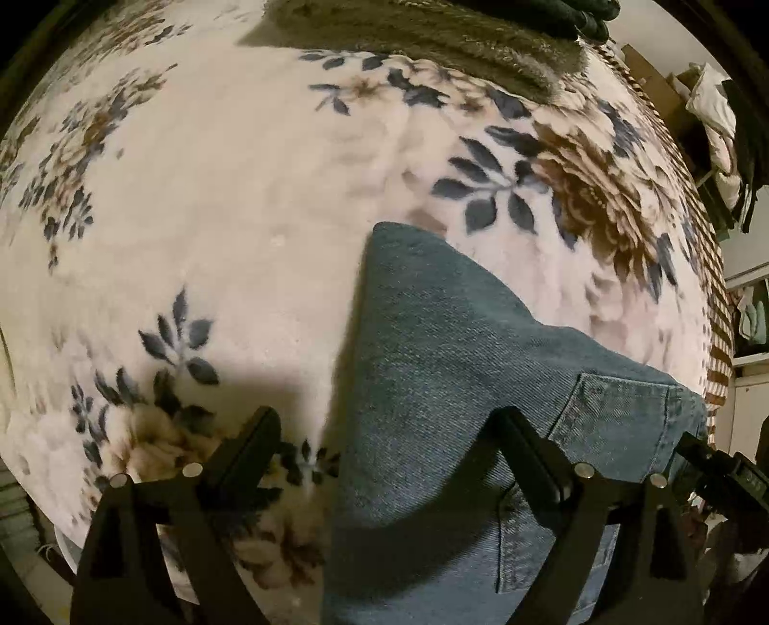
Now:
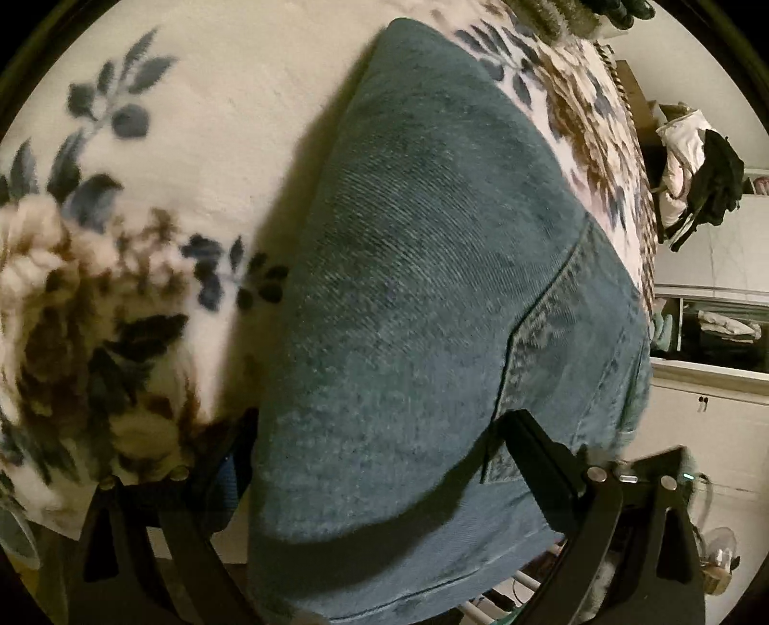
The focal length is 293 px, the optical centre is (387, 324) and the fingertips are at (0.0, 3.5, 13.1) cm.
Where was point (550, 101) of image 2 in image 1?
[558, 197]
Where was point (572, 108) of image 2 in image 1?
[588, 182]
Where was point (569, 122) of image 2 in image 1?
[586, 207]
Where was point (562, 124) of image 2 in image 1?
[577, 219]
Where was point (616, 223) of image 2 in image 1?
[660, 289]
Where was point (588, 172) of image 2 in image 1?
[616, 258]
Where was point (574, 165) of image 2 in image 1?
[596, 266]
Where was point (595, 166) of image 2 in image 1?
[625, 241]
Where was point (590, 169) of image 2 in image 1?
[618, 251]
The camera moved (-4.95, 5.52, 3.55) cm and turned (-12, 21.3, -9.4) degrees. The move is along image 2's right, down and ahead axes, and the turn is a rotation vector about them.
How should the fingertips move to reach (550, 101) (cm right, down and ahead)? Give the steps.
Same point in image 1: (558, 197)
Lens distortion: too large to triangulate
Depth ~ 14.1 cm
Right of the camera ~ 11.8 cm
Down from the camera ~ -16.2 cm
Offset = (right, down, depth) - fingertips = (11.8, -16.2, 14.1) - (0.0, 3.5, 13.1) = (11.8, -19.7, 1.0) cm
Between the fingers? no
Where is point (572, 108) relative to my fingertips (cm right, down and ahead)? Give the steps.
Same point in image 1: (588, 182)
Lens distortion: too large to triangulate
Depth ~ 15.8 cm
Right of the camera ~ 15.6 cm
Down from the camera ~ -18.2 cm
Offset = (right, down, depth) - fingertips = (15.6, -18.2, 15.8) - (0.0, 3.5, 13.1) = (15.6, -21.7, 2.7) cm
Between the fingers? no
